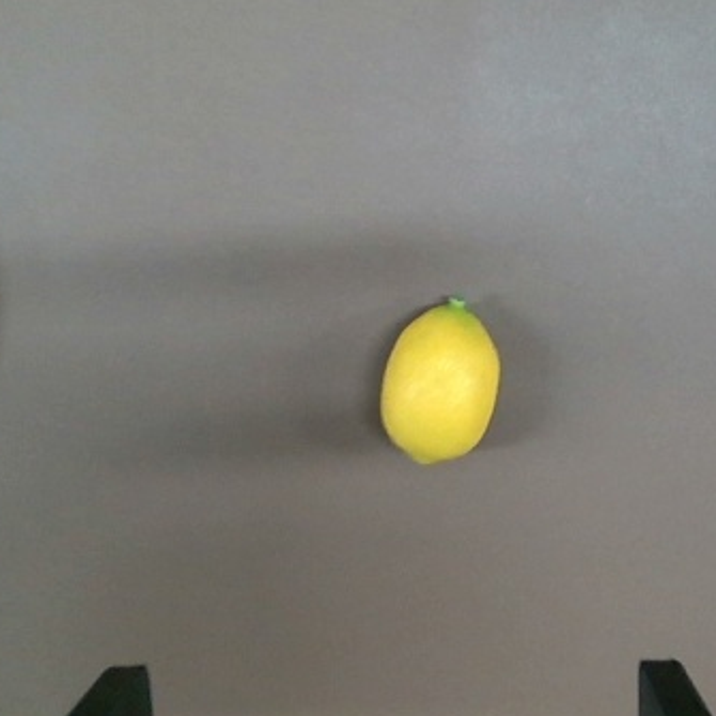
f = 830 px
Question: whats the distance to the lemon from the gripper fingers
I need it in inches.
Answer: 10.6 in

